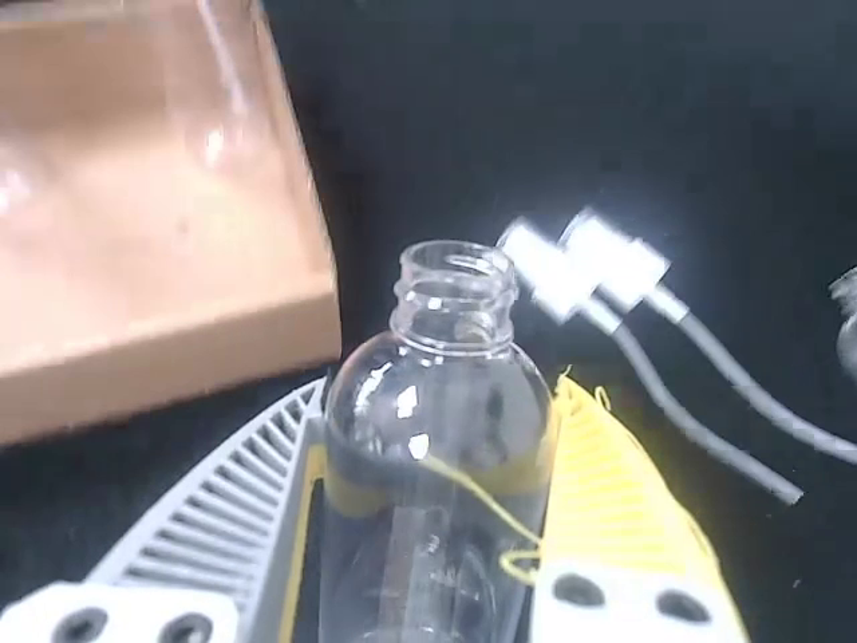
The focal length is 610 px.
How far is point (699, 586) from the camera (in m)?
0.075
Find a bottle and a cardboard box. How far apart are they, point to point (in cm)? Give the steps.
Bottle: at (438, 394), depth ≈ 10.4 cm
Cardboard box: at (168, 275), depth ≈ 26.4 cm
Offset across the image ≈ 11.4 cm
Depth offset = 26.4 - 10.4 = 16.0 cm
Distance = √(offset across the image² + depth offset²) = √(11.4² + 16.0²) = 19.6 cm
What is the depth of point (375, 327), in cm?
25.4
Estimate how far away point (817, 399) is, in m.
0.245
